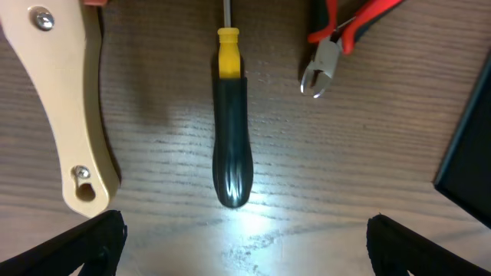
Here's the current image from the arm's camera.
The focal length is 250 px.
Prompt: How far is it, along the gripper's heading, from the fingertips to the screwdriver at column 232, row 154?
Response: 4.5 centimetres

Prompt: How far from the camera would you say the wooden handle is?
Response: 11.4 centimetres

Prompt: Align with the wooden handle: left or right?
Response: left

Prompt: how far left-right is the screwdriver relative to the hand
Response: left 0.7 centimetres

